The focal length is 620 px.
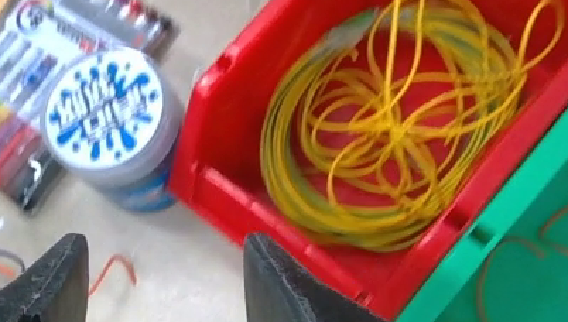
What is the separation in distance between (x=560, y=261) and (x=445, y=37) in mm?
118

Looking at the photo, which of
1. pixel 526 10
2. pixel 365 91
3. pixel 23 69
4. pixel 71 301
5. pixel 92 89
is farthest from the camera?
pixel 23 69

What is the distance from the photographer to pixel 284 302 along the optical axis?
0.324ft

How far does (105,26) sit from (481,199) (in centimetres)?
23.4

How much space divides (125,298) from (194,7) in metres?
0.178

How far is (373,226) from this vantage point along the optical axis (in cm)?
29.6

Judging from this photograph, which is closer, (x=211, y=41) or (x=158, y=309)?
(x=158, y=309)

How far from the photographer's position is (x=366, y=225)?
0.971 ft

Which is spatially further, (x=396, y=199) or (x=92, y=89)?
(x=396, y=199)

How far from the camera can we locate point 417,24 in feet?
1.007

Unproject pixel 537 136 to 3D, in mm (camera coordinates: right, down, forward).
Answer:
(90, -9, 243)

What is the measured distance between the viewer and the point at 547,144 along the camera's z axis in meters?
0.240

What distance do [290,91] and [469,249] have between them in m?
0.121

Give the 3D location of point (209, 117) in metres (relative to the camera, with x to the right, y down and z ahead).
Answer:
(-0.034, -0.019, 0.273)

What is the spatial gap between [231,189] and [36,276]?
0.581 ft

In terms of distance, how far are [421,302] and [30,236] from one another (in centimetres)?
21.5

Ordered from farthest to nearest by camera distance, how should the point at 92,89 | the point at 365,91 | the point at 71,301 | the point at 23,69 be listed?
the point at 23,69
the point at 365,91
the point at 92,89
the point at 71,301

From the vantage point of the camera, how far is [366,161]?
0.318m

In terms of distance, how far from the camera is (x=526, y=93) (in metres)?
0.314

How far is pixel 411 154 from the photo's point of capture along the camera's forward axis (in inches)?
12.53

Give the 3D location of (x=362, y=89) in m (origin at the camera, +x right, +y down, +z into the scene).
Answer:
(0.038, -0.036, 0.327)

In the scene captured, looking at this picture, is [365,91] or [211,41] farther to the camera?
[211,41]

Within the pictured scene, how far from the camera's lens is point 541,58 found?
0.303 meters
